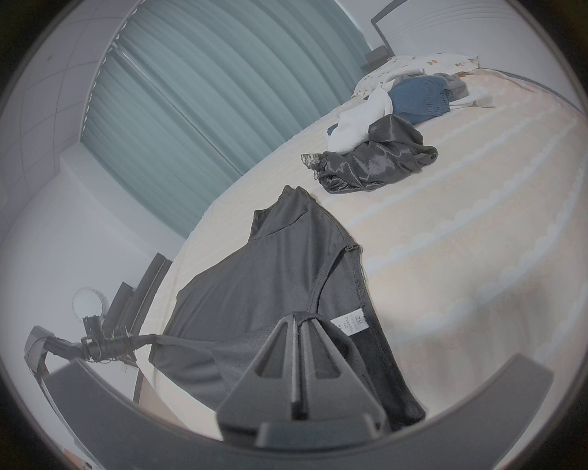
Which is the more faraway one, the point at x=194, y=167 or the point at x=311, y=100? The point at x=194, y=167
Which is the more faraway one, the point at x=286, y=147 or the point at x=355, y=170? The point at x=286, y=147
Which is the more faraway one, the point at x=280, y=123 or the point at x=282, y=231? The point at x=280, y=123
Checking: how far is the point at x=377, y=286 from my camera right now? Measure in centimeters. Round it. About 14 cm
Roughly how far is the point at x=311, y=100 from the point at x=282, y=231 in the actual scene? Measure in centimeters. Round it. About 143 cm
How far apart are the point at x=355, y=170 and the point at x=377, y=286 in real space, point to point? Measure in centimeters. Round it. About 19 cm
